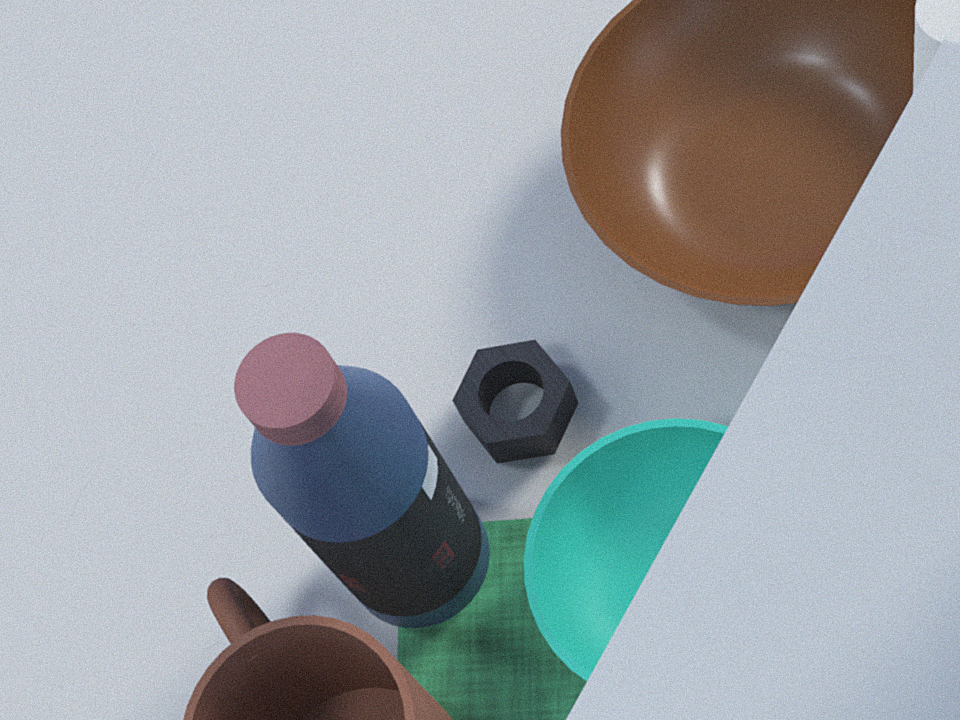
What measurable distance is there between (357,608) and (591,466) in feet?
0.34

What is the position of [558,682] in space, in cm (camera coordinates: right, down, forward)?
(2.7, 11.3, 60.0)

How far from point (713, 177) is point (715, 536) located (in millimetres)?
380

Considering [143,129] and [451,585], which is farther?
[143,129]

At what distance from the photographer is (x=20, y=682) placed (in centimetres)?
64.4

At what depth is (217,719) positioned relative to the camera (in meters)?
0.55

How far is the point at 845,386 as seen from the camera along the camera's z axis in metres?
0.31

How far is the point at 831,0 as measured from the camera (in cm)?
66.5

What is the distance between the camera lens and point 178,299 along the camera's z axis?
2.300 feet

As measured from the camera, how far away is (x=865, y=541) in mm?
299

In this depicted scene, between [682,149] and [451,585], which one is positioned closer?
[451,585]

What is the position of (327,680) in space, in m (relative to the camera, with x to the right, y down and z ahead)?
(-0.053, 0.111, 0.594)

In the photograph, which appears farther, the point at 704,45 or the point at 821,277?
the point at 704,45

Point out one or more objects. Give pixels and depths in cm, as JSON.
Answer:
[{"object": "bowl", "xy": [733, 135], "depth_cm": 67.4}, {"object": "bottle", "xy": [361, 482], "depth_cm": 51.2}]

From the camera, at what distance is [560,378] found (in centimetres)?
62.7

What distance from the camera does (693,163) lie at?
67.2 cm

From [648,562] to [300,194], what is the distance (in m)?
0.22

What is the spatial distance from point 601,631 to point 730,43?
243 mm
